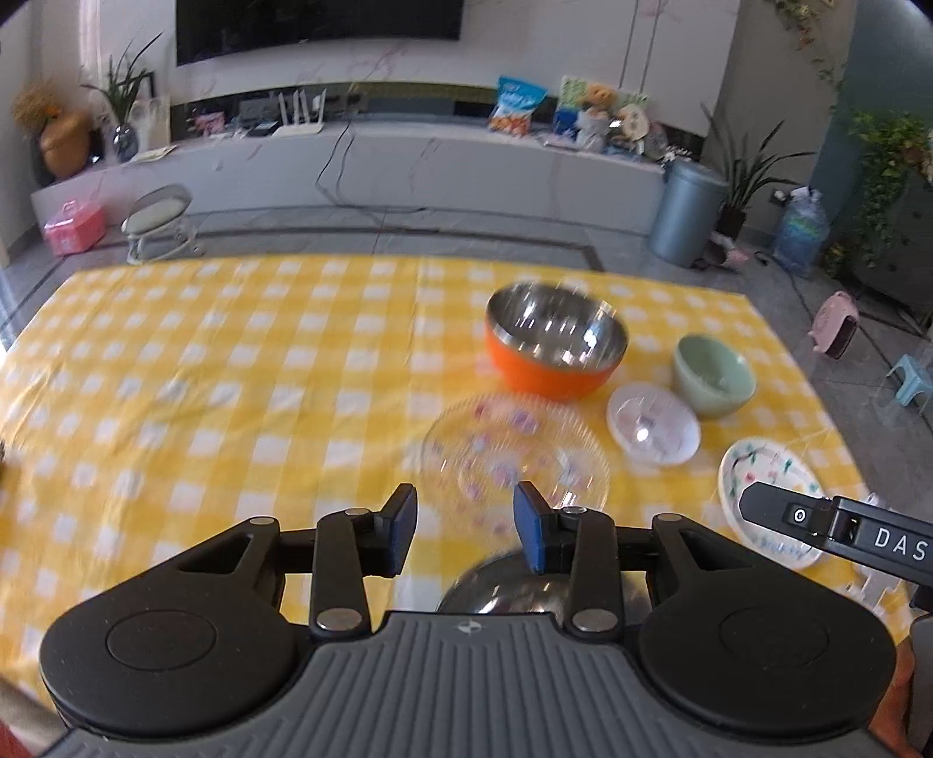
Q: Is the orange bowl at (554, 341) too wide to be grasped by fingers that can open only to 0.19 m?
A: No
Q: To get to the green bowl at (715, 374), must the orange bowl at (554, 341) move right or left in the picture?
A: Right
